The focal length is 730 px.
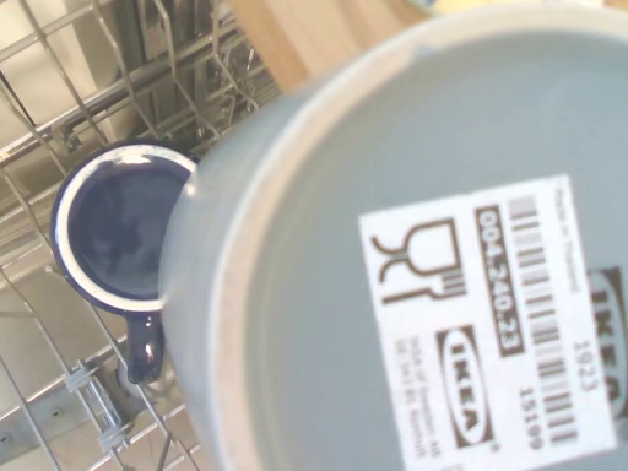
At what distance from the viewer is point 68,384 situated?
1.456ft

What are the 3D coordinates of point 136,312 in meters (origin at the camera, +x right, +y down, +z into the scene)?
(-0.092, 0.040, 0.382)

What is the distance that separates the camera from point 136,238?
386 millimetres

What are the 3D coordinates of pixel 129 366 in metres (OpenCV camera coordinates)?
(-0.103, 0.073, 0.409)

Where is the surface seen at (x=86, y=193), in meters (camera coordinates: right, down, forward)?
(-0.119, -0.022, 0.381)

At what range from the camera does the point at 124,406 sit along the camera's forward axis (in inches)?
17.97

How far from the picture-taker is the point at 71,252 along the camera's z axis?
37.5 cm

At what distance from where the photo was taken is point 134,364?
1.334 feet

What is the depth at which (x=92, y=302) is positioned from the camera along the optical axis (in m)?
0.38

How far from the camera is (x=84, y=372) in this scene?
0.45 m

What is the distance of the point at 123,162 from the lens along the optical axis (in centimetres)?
38.4

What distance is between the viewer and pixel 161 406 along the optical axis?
47.0 centimetres
